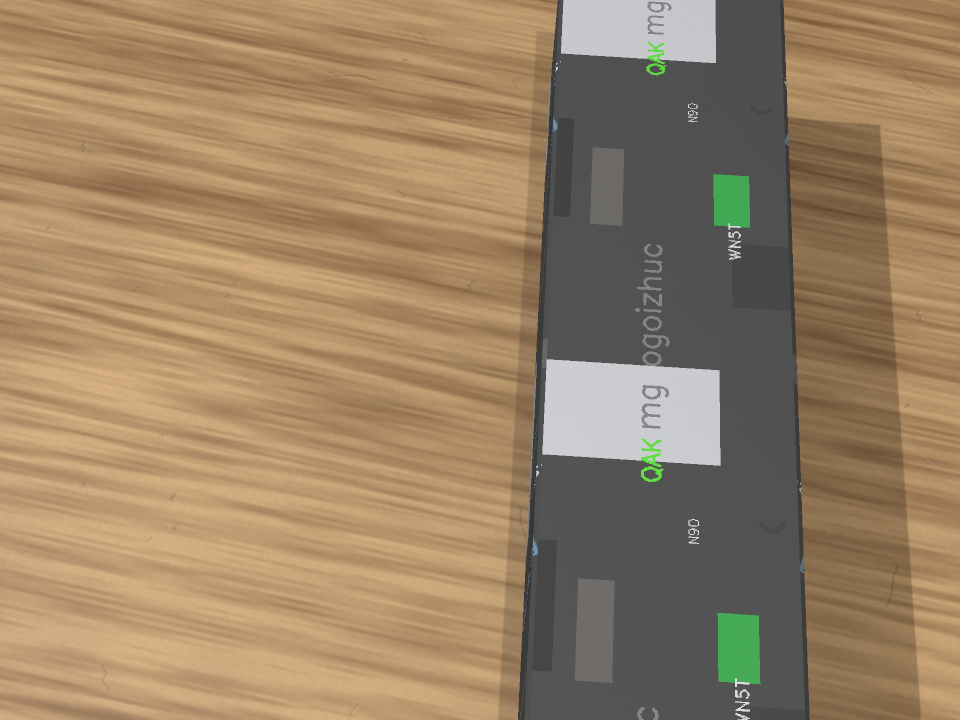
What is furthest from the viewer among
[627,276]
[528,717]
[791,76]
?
[791,76]

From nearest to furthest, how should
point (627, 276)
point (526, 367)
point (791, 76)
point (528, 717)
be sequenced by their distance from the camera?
point (528, 717), point (627, 276), point (526, 367), point (791, 76)

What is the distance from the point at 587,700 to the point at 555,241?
84 mm

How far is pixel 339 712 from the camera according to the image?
0.324 metres

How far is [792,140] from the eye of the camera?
39.3 cm

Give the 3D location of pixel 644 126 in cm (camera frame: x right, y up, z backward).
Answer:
(3.0, 4.2, -34.4)

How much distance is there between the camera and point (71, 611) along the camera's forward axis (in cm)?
33.2

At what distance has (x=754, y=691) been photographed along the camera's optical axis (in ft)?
0.939

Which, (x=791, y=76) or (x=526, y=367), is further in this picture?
(x=791, y=76)

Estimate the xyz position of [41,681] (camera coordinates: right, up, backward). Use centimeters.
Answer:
(-7.5, -5.5, -32.5)

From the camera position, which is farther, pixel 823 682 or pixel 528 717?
pixel 823 682

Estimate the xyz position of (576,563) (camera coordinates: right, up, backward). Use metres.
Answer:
(0.015, -0.032, -0.297)

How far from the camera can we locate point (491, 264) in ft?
1.228

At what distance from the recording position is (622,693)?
0.936 feet

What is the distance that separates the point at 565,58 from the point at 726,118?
0.105 ft

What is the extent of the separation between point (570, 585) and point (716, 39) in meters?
0.116

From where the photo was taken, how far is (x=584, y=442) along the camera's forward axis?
30.8cm

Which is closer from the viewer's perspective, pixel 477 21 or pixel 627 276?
pixel 627 276

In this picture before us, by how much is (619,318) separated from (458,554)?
53mm

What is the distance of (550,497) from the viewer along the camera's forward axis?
30.3 centimetres

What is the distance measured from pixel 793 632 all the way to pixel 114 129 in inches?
7.10

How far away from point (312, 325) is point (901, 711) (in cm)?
13.0

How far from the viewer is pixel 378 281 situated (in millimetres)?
371
